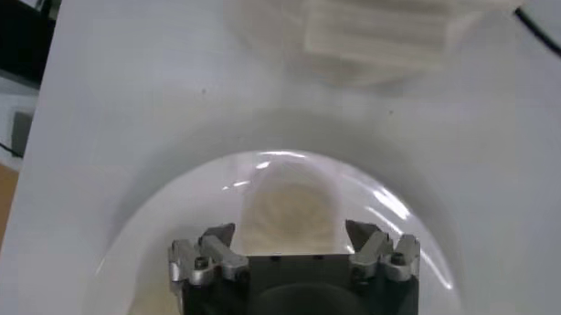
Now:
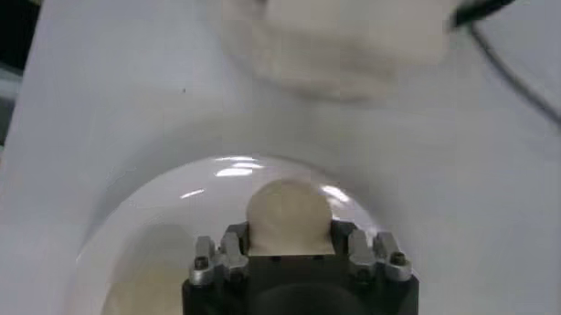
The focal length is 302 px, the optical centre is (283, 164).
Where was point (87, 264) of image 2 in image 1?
[106, 274]
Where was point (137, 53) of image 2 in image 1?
[150, 51]
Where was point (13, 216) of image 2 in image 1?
[30, 227]
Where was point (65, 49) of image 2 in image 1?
[77, 52]
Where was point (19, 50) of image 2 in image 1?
[37, 65]
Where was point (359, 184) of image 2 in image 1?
[393, 178]
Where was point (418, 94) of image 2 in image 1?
[451, 77]
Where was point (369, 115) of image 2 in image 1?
[399, 103]
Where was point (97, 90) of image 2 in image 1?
[110, 92]
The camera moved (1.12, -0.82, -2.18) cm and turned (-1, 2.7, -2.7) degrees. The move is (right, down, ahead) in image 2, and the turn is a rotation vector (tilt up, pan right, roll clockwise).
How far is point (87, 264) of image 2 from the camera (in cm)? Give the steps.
Same point in image 1: (106, 274)
Lens distortion: small
Corrected for the turn = (106, 274) rotated by (1, -2.7, 2.7) degrees = (82, 262)
Parallax in x = 82 - 87 = -5 px, too small to triangulate
Estimated depth ≈ 25.9 cm
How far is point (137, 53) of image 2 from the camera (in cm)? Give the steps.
Same point in image 1: (150, 51)
Lens distortion: small
Corrected for the turn = (150, 51) rotated by (1, -2.7, 2.7) degrees = (137, 36)
Parallax in y = 36 - 53 = -17 px
Pixels from centre = 36 - 164 = -128 px
Depth = (focal length × move down - pixels from centre × move ahead) / parallax = (302 × (-0.82) - (-128) × (-2.18)) / (-17) = (-247.64 - 279.04) / (-17) = -526.68 / (-17) = 31.0 cm
